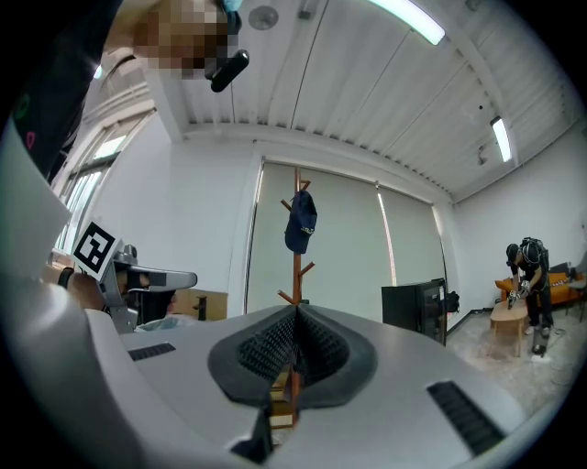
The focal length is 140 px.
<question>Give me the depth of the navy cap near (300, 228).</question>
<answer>570 millimeters</answer>
